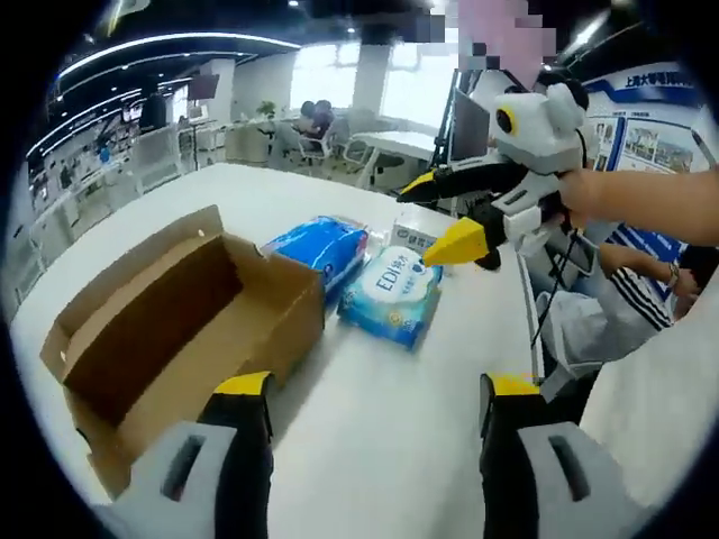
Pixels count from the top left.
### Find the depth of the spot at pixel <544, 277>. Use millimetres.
Around 868 mm.

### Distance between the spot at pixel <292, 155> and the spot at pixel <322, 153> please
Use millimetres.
It's about 497 mm.

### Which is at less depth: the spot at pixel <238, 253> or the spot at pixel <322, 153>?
Looks like the spot at pixel <238, 253>.

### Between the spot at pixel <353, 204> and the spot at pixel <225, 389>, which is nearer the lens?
The spot at pixel <225, 389>, I think.

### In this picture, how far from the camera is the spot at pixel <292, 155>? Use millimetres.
I'd say 2740 mm.

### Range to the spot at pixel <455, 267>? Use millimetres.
Its depth is about 427 mm.

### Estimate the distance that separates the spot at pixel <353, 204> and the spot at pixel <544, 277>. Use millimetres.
They're about 892 mm apart.

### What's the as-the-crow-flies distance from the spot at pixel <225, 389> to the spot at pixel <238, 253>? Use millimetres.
The distance is about 213 mm.

